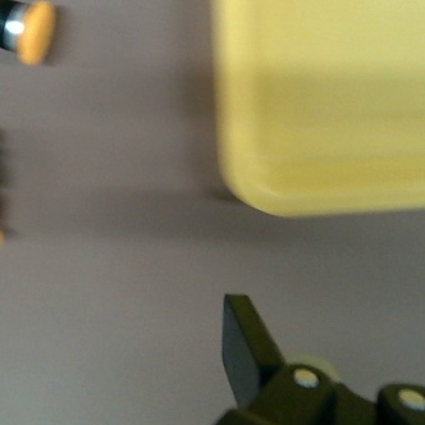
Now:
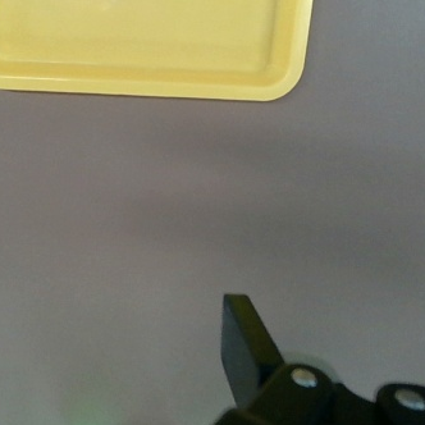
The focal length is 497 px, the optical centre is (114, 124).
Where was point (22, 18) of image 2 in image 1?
[302, 89]
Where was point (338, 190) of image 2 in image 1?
out of view
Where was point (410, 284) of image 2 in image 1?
out of view
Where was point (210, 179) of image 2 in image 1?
out of view
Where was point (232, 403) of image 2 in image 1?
on the gripper
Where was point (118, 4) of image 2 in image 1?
out of view
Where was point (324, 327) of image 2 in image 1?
out of view
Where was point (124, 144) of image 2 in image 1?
out of view
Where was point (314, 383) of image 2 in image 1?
on the gripper
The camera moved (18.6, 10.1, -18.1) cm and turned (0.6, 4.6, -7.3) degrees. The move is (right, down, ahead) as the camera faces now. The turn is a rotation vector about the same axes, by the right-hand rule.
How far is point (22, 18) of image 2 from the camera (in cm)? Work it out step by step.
Match in image 1: (302, 89)
Lens distortion: small
With the camera's turn undone = (302, 89) rotated by (-0.6, -4.6, 7.3) degrees = (260, 116)
Disparity in x = 260 - 22 = 238 px
Pixels from centre = 260 - 114 = 146 px
Depth = (focal length * move right - pixels from centre * move ahead) / disparity = (497 * 18.6 - 146 * (-18.1)) / 238 = (9244.2 - (-2642.6)) / 238 = 11886.8 / 238 = 49.9 cm
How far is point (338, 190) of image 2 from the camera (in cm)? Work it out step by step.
Match in image 1: out of view, so can't triangulate
Estimated depth ≈ 53.0 cm
